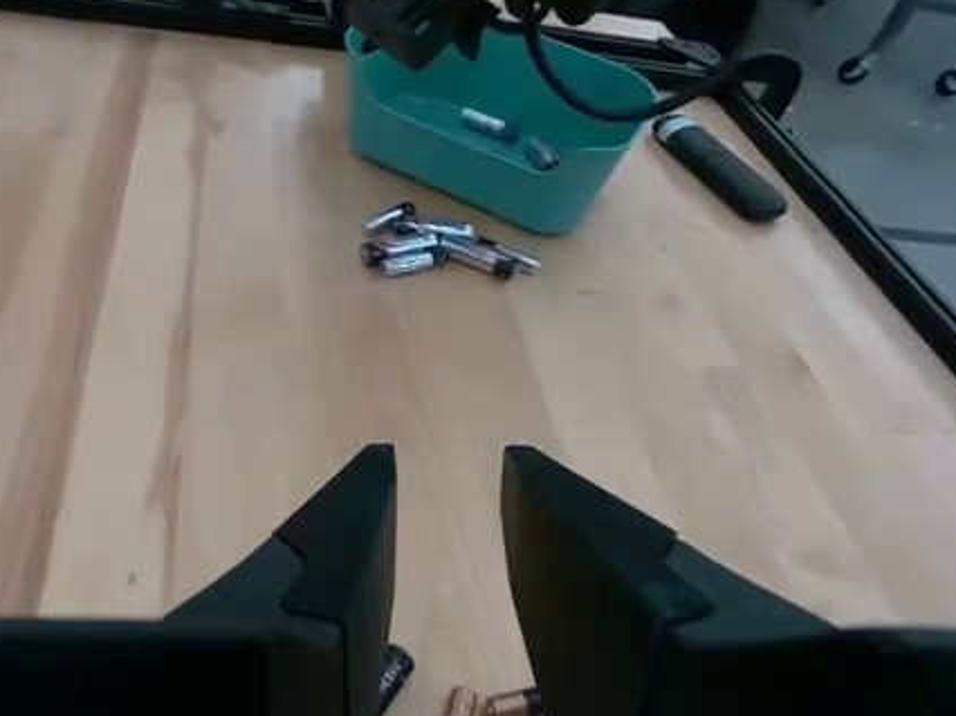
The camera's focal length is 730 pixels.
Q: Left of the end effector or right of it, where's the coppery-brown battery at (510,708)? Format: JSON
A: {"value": "right"}
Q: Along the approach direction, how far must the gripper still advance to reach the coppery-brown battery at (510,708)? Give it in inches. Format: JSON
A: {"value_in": 4.5}
